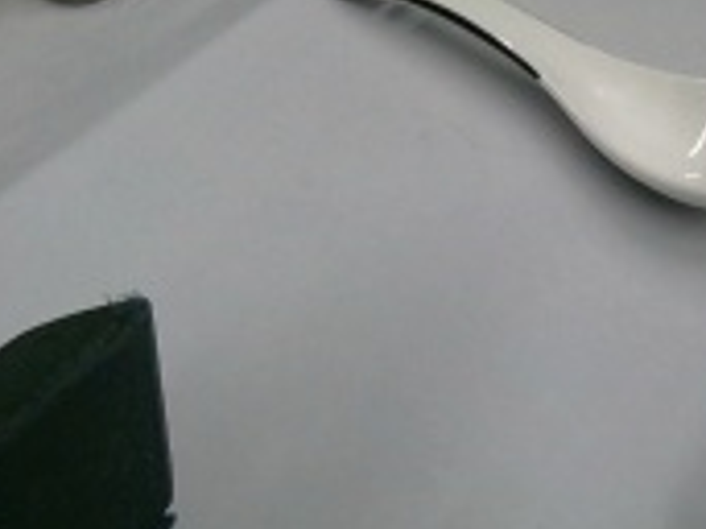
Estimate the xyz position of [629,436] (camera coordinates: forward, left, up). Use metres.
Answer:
(0.154, -0.049, -0.031)

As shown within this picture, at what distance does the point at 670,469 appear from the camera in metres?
0.149

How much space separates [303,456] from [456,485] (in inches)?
1.03

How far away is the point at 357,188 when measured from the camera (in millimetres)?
194

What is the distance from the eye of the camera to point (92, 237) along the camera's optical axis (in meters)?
0.186

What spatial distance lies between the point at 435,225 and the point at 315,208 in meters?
0.025

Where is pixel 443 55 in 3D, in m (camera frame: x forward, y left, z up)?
(0.222, -0.023, 0.052)

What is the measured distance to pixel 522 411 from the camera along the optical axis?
15.8cm

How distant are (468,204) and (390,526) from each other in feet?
0.240

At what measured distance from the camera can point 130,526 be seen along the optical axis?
0.269 feet

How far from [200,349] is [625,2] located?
0.491 ft

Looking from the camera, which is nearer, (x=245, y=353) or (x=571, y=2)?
(x=245, y=353)

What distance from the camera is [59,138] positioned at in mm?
205

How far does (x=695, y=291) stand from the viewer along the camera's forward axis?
0.569ft

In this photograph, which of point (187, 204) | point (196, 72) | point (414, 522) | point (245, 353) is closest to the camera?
point (414, 522)

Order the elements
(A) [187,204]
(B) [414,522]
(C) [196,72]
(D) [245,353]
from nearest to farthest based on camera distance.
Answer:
(B) [414,522] → (D) [245,353] → (A) [187,204] → (C) [196,72]

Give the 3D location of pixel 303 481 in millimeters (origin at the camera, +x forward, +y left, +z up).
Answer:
(151, 7, -36)

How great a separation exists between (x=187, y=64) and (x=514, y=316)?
0.332ft

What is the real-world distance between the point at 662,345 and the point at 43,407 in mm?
125

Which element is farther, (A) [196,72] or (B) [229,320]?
(A) [196,72]

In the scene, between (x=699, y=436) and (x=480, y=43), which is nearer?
(x=699, y=436)

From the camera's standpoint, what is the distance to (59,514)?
0.073 meters

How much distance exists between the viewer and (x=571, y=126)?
0.205 meters
